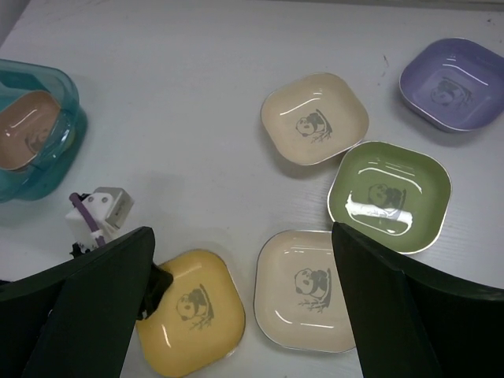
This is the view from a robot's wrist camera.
<question>From the wrist camera's view, on which side of the gripper, right or left, could another object sit while sharing the panda drawing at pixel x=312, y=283's side?</question>
<answer>right</answer>
<question>Which side of the image, right or left, is farther from the green plate at pixel x=390, y=190?</question>
<answer>left</answer>
